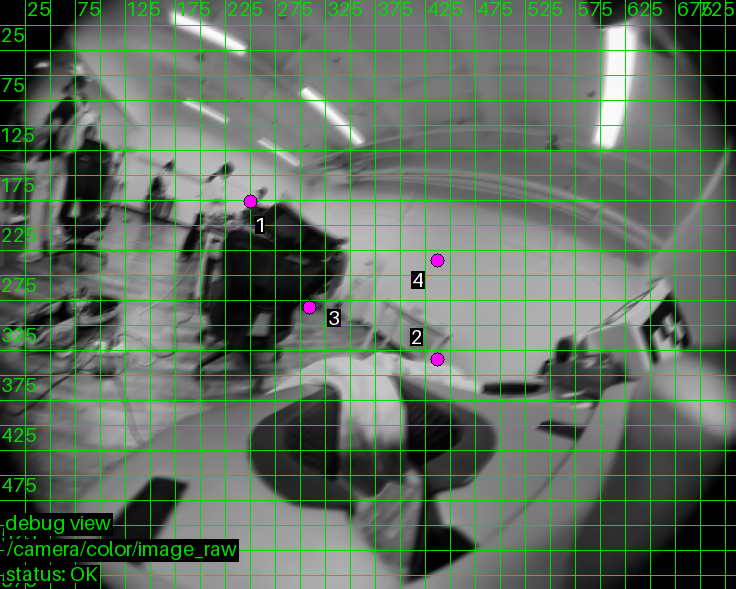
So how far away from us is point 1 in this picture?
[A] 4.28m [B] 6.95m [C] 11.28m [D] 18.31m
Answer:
A
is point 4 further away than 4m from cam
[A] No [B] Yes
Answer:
A
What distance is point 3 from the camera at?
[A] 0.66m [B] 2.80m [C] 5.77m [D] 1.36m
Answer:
B
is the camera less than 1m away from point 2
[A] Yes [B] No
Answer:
B
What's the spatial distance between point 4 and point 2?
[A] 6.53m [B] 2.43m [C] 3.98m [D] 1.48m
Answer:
D
